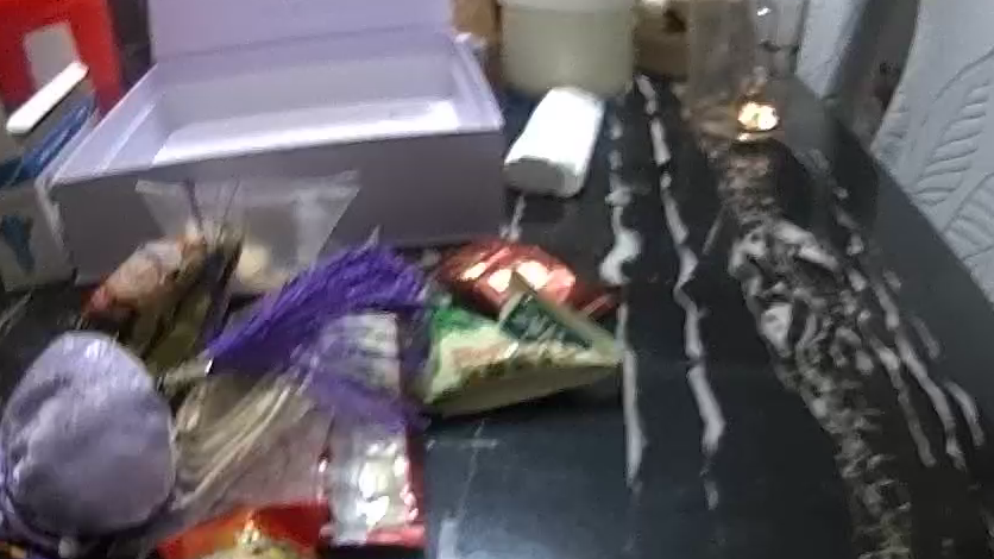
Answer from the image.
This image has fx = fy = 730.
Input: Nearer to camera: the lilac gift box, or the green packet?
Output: green packet
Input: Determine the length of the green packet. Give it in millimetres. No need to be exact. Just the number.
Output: 64
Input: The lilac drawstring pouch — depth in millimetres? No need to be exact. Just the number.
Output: 201
